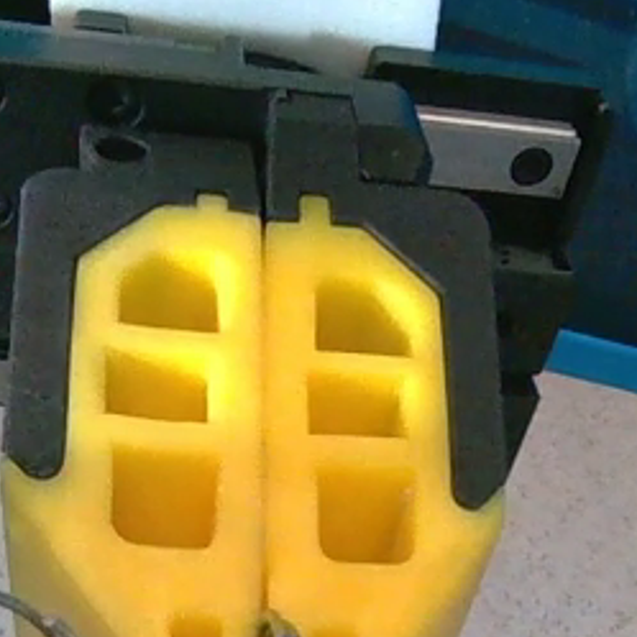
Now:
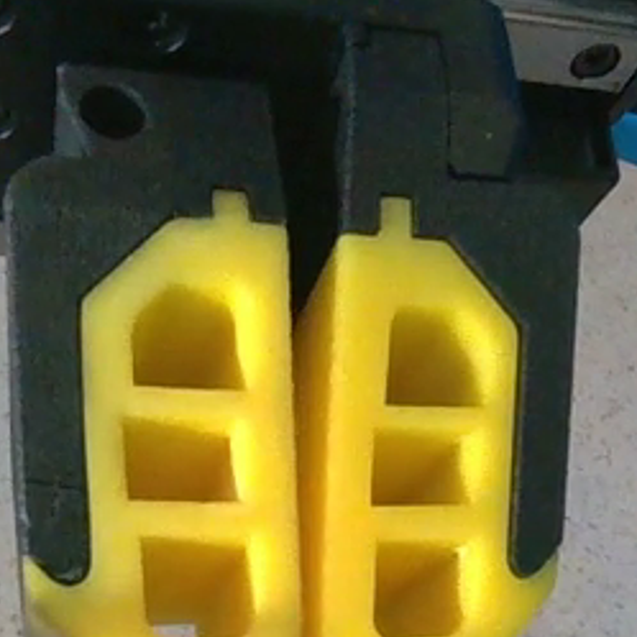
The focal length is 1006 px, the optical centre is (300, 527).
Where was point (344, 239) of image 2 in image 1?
moved
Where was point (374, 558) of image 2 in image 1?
moved
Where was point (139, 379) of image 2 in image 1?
moved
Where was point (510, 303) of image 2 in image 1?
moved
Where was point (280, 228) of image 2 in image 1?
moved
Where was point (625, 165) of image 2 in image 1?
[627, 394]
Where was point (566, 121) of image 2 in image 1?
moved
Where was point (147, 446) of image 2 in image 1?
moved
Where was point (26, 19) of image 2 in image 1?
moved
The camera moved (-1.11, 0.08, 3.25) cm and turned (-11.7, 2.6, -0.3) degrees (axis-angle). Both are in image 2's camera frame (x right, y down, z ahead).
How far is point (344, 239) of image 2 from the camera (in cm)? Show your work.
Match in image 1: it moved, so can't triangulate
Depth by eye ~ 9.6 cm
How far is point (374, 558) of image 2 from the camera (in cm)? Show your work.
Match in image 1: it moved, so can't triangulate
Depth by eye ~ 9.8 cm
